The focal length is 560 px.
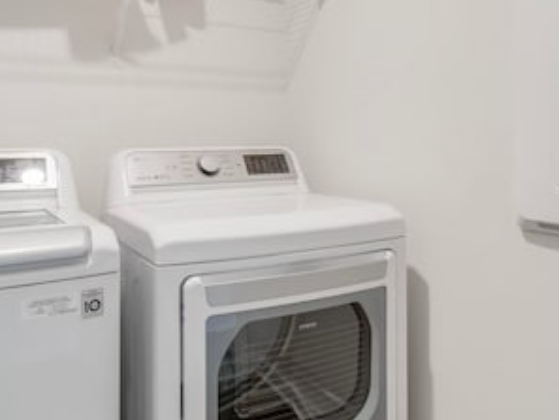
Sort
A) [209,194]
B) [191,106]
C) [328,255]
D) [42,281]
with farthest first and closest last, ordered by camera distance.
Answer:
1. [191,106]
2. [209,194]
3. [328,255]
4. [42,281]

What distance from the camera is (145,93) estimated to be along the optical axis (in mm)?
2019

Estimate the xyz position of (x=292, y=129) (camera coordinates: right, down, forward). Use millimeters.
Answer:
(59, -336, 2273)

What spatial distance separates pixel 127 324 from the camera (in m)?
1.41

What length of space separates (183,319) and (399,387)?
0.65m

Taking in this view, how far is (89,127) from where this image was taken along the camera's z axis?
193 cm

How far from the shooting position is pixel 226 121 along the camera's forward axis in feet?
7.15

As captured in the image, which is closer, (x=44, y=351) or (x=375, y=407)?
(x=44, y=351)

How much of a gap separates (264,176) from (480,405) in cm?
95

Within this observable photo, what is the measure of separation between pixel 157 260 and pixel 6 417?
1.23ft

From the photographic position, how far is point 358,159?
188 centimetres

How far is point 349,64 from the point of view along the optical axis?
1.89m

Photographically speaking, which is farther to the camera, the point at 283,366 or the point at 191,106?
the point at 191,106

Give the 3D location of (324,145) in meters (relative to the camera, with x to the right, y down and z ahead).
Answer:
(0.17, -0.24, 2.07)

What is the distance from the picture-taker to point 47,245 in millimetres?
1106

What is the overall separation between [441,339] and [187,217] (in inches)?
31.0

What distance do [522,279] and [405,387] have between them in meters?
0.44

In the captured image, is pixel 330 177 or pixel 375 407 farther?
pixel 330 177

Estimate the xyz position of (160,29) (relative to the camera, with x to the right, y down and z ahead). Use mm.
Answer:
(-427, -662, 2027)

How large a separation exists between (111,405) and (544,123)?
1098mm

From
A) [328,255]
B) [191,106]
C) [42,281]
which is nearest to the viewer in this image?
[42,281]

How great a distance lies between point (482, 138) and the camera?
4.57 ft

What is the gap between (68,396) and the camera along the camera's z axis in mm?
1150
